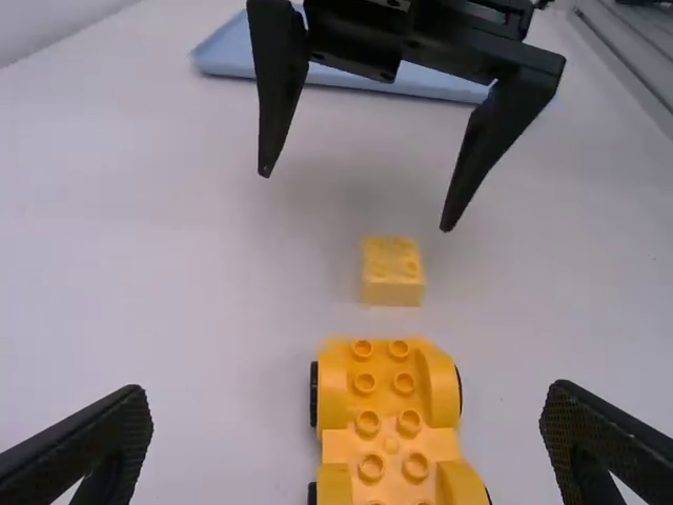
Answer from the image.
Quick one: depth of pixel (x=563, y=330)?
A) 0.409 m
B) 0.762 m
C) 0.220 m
C)
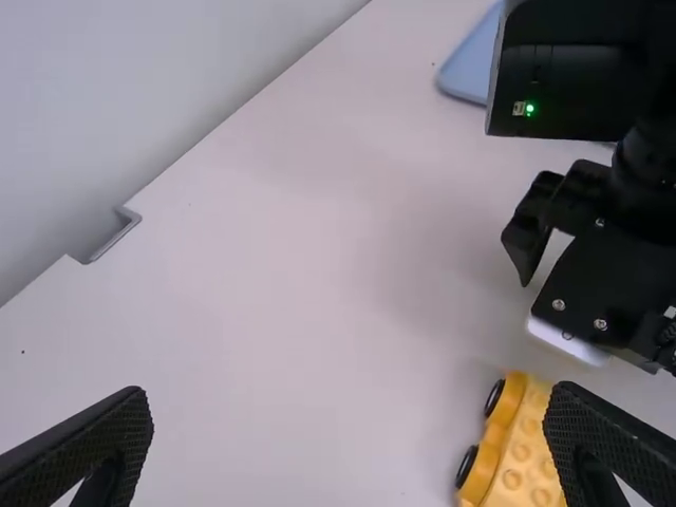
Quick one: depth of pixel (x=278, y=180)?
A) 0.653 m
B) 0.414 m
B)
